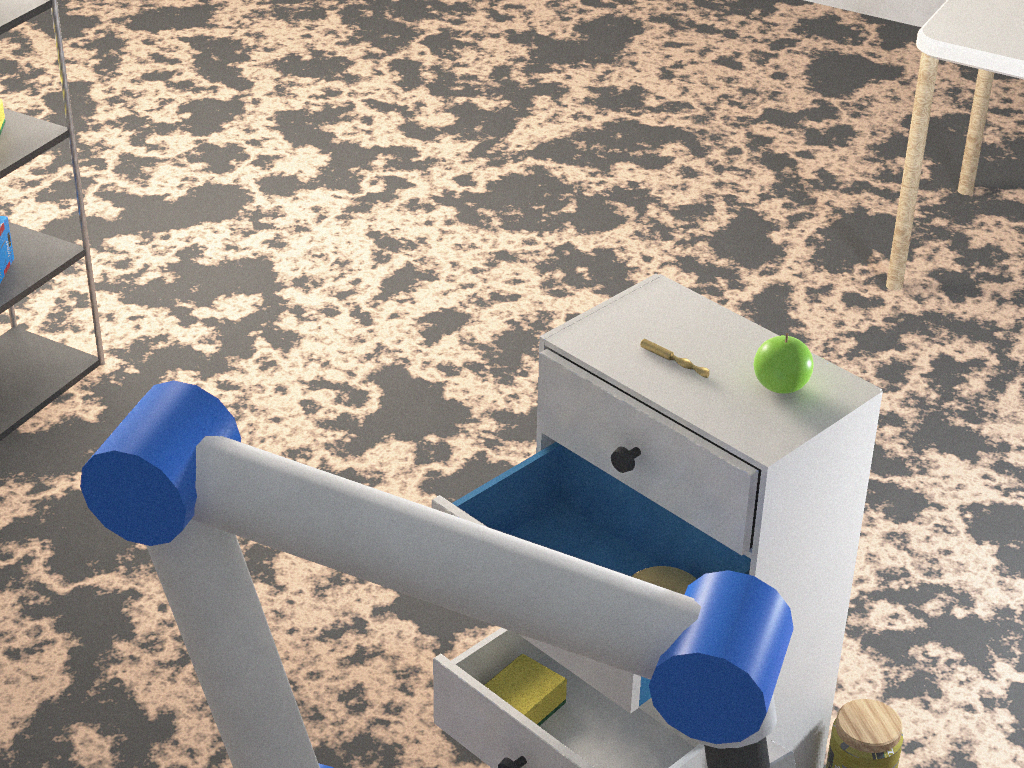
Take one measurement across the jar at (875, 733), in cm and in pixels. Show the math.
Actual size ≈ 8.0 cm
Endpoints: (831, 733), (902, 733)
Size in the image = 902 - 831 = 71 px
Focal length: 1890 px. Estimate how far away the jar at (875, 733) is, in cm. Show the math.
Depth = focal length × actual size / size in the image = 1890 × 8.0 / 71 = 213.0 cm
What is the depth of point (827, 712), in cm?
220.3
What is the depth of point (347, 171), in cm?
349.6
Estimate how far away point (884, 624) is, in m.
2.51
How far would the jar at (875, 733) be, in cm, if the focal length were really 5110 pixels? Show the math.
Depth = focal length × actual size / size in the image = 5110 × 8.0 / 71 = 575.8 cm
